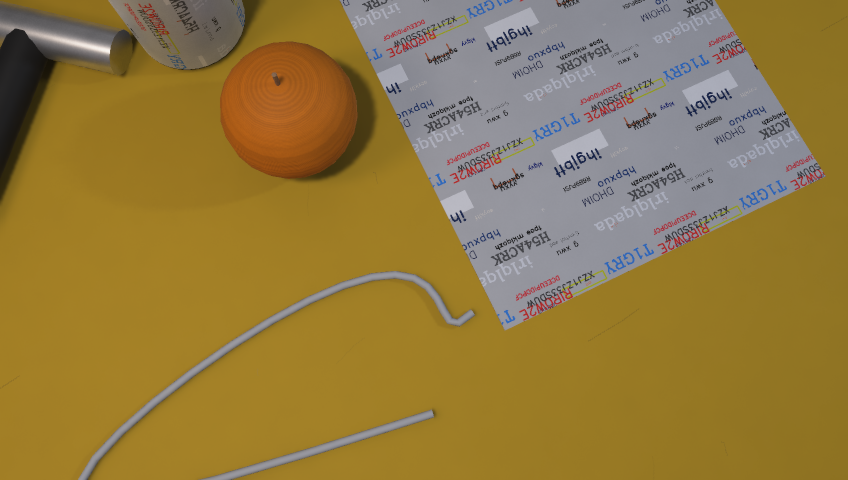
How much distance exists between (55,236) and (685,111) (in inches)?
14.75

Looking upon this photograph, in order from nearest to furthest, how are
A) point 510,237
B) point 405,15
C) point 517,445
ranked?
point 517,445, point 510,237, point 405,15

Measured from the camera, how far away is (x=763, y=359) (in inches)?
16.47

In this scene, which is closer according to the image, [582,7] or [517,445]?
[517,445]

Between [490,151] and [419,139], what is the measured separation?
1.67 inches

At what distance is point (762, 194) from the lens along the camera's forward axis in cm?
44.1

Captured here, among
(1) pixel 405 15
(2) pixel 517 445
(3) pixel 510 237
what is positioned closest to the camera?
(2) pixel 517 445

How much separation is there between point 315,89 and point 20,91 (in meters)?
0.182

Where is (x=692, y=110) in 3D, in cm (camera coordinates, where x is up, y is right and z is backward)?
(7.7, 16.0, -45.3)

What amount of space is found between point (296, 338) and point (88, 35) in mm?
211

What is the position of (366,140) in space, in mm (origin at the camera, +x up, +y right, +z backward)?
(59, -34, -449)

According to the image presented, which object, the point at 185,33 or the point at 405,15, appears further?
the point at 405,15

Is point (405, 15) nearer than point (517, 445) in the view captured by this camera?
No

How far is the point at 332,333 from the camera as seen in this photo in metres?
0.422

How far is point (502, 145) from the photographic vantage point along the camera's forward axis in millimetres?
448

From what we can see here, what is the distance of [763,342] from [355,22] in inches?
11.90

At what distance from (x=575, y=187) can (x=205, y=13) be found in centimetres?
22.8

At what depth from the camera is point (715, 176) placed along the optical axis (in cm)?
44.3

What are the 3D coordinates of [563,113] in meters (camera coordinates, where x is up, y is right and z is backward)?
(0.075, 0.083, -0.453)

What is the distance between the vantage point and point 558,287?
42.8cm

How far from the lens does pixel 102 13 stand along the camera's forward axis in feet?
1.536

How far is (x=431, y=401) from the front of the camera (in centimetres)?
41.3

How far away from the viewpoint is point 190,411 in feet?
1.350
